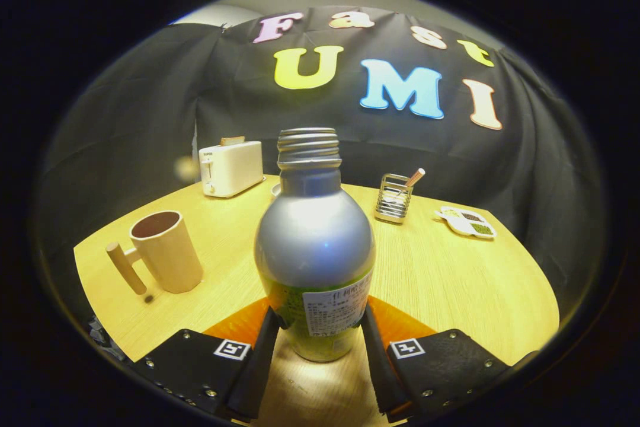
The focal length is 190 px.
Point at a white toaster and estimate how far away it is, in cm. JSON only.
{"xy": [229, 162], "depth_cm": 47.0}
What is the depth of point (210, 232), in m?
0.346
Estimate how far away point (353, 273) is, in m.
0.079
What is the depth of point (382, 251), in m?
0.304
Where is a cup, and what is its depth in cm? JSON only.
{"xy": [163, 248], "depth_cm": 16.4}
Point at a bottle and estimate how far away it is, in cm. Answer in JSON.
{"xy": [313, 241], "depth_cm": 7.4}
